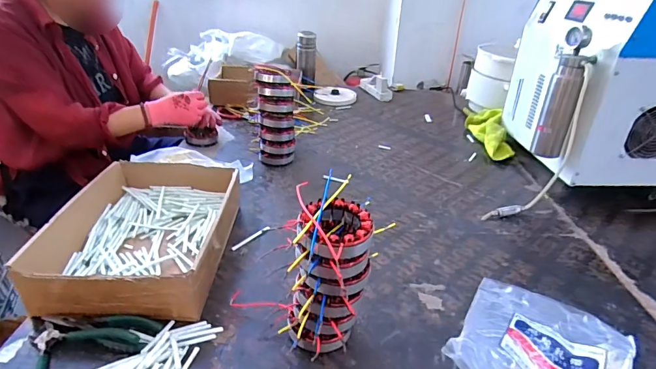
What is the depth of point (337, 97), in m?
1.421
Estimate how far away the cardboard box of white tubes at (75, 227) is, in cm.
65.3
